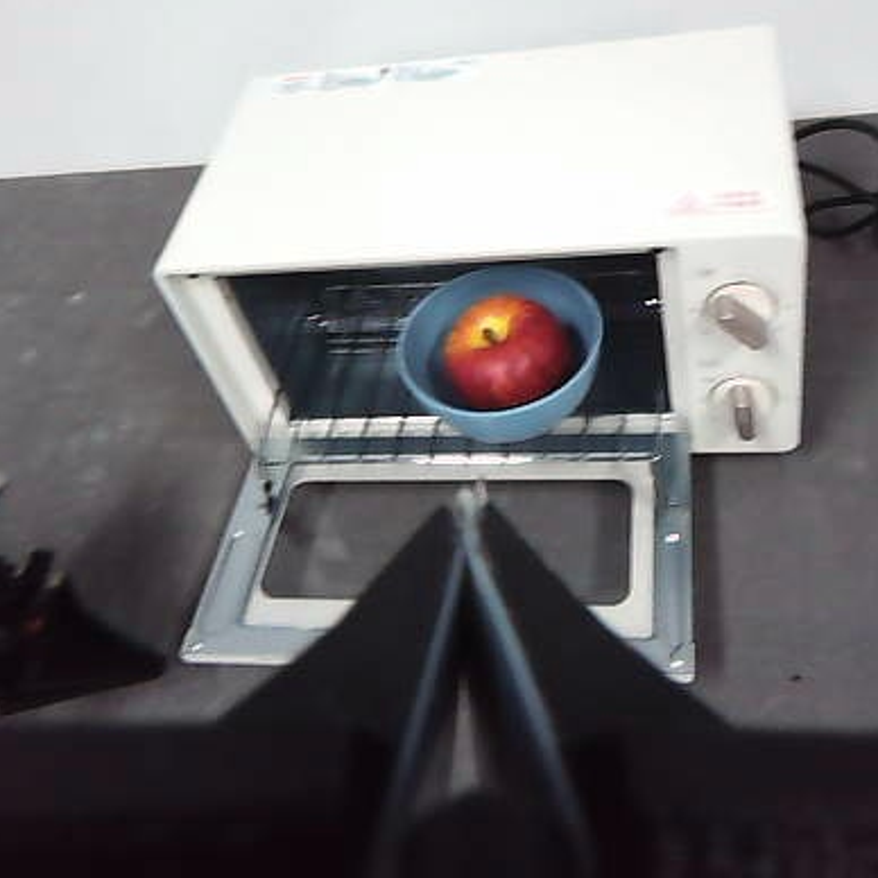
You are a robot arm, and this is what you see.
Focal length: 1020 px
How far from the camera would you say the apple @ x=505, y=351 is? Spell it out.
Five hundred sixty-four millimetres.
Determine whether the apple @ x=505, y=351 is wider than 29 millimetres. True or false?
True.
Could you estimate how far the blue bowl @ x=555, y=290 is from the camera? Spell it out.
Five hundred eighty-three millimetres.
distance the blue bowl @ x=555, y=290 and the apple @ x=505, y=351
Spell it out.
Forty-nine millimetres.
